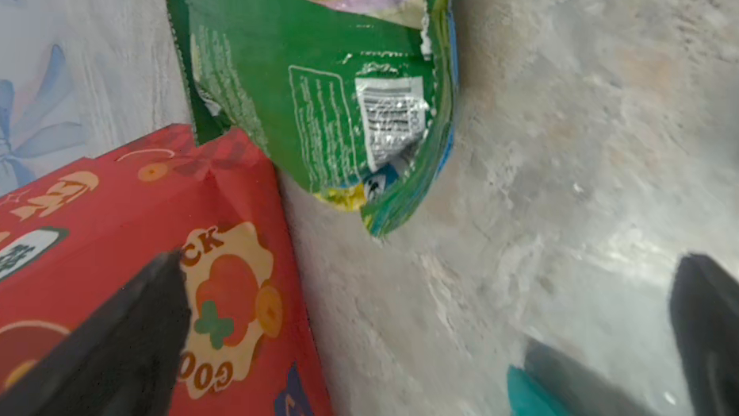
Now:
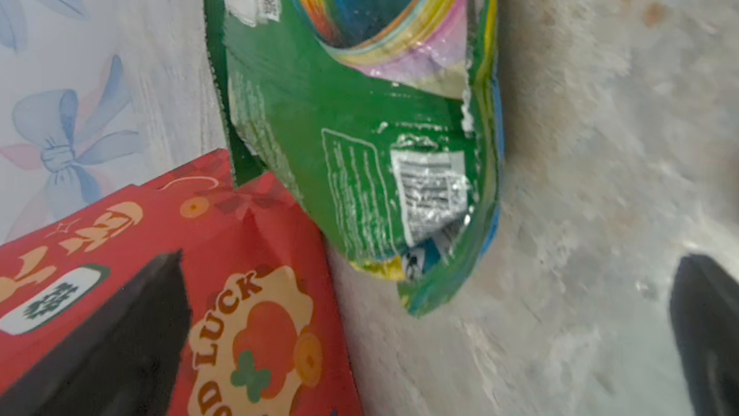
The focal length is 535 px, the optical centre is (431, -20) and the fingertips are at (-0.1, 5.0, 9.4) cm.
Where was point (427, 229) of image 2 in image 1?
[388, 152]
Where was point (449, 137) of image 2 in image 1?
[409, 63]
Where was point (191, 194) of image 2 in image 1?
[148, 161]
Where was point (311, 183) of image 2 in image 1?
[277, 123]
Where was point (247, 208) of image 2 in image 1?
[207, 170]
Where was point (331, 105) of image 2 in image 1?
[298, 42]
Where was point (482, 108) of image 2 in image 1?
[439, 35]
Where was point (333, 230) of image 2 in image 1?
[298, 167]
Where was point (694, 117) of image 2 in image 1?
[620, 30]
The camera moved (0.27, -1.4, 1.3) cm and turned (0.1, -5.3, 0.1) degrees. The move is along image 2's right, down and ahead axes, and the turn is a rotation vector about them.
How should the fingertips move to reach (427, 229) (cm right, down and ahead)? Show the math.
Match in image 1: (388, 152)
Lens distortion: small
Without the rotation = (388, 152) rotated by (-0.1, 5.3, -0.1) degrees = (438, 153)
Parallax in y = 153 − 229 = -76 px
Pixels from centre = 153 − (-20) = 173 px
Depth = (focal length × move down − pixels from centre × move ahead) ÷ parallax = (535 × (-1.4) − 173 × 1.3) ÷ (-76) = (-749 − 224.9) ÷ (-76) = -973.9 ÷ (-76) = 12.8 cm
Right of the camera ≈ -0.1 cm
Down from the camera ≈ 5.6 cm
Offset = (right, down, depth) − fingertips = (-0.1, 5.6, 12.8) − (-0.1, 5.0, 9.4) = (0.0, 0.6, 3.4) cm
Between the fingers? no
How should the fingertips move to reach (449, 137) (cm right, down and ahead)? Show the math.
Match in image 1: (409, 63)
Lens distortion: small
Without the rotation = (409, 63) rotated by (-0.1, 5.3, -0.1) degrees = (459, 64)
Parallax in y = 64 − 137 = -73 px
Pixels from centre = 64 − (-20) = 84 px
Depth = (focal length × move down − pixels from centre × move ahead) ÷ parallax = (535 × (-1.4) − 84 × 1.3) ÷ (-73) = (-749 − 109.2) ÷ (-73) = -858.2 ÷ (-73) = 11.8 cm
Right of the camera ≈ 0.4 cm
Down from the camera ≈ 3.3 cm
Offset = (right, down, depth) − fingertips = (0.4, 3.3, 11.8) − (-0.1, 5.0, 9.4) = (0.5, -1.7, 2.4) cm
Between the fingers? no
